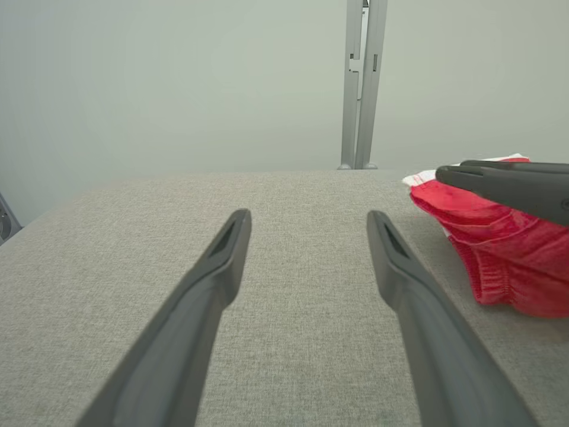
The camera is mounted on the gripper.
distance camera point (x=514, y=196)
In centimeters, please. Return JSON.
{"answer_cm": 16.6}
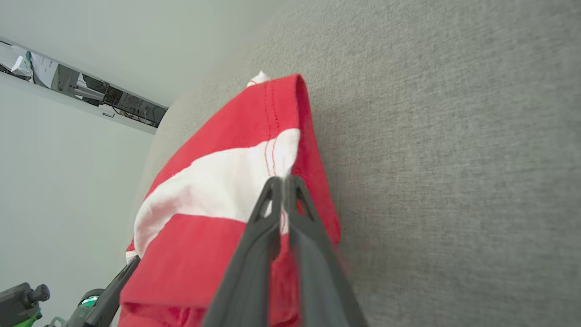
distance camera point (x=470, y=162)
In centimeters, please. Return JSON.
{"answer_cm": 11.4}
